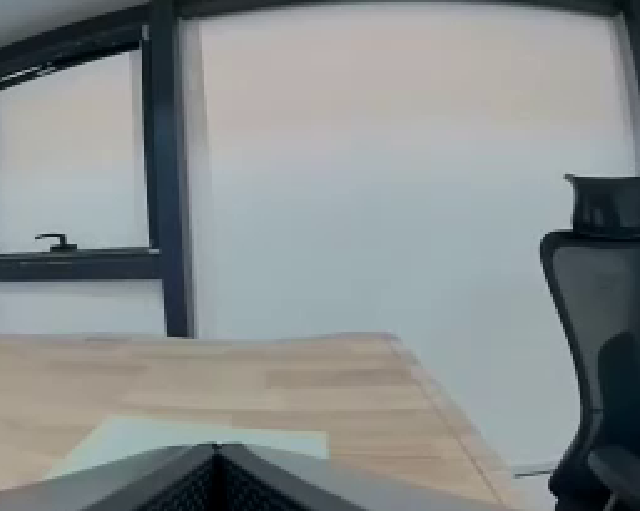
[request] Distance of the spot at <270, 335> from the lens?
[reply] about 114.2 centimeters
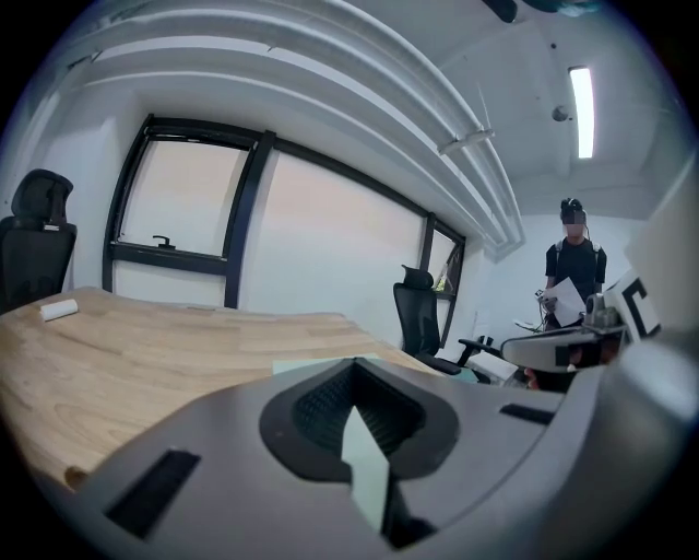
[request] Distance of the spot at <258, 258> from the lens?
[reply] about 90.9 centimeters
